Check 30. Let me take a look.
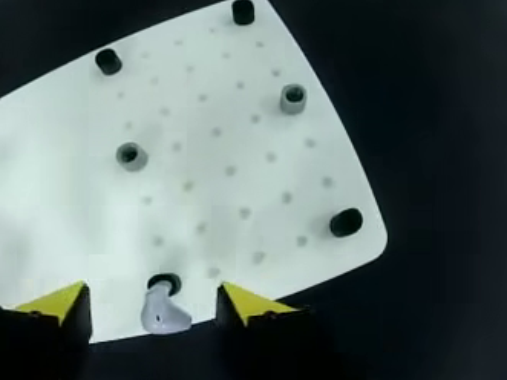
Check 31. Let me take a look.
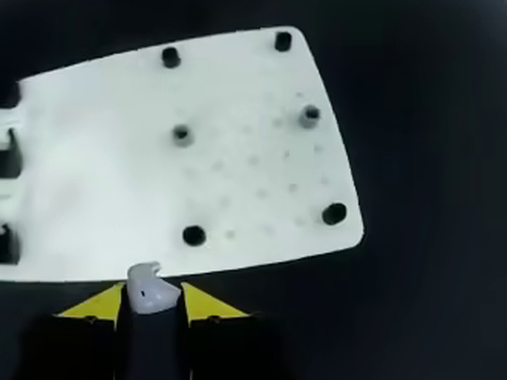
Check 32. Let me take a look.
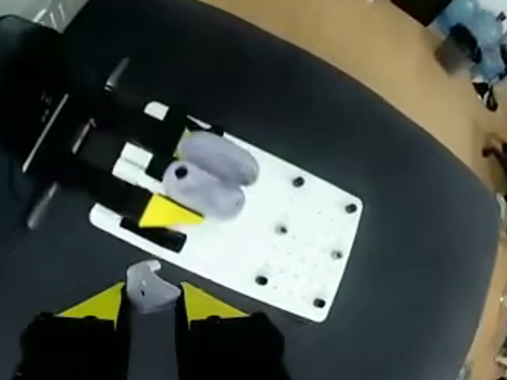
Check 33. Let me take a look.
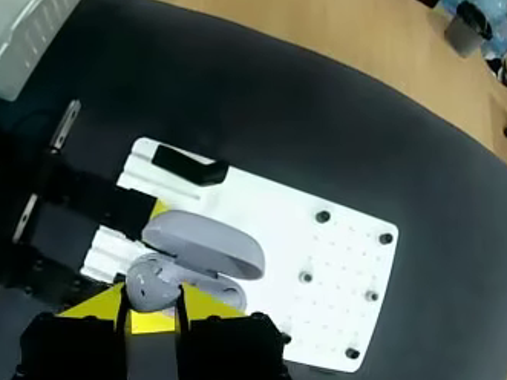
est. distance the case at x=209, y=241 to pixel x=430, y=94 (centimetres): 167.6
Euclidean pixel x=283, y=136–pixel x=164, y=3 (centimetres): 23.6
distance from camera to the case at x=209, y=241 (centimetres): 11.6
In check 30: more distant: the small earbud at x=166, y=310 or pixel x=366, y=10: pixel x=366, y=10
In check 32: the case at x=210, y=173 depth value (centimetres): 18.6
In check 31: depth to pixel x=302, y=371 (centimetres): 16.9
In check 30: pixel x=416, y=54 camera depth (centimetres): 16.9
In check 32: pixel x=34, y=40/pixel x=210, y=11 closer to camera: pixel x=34, y=40
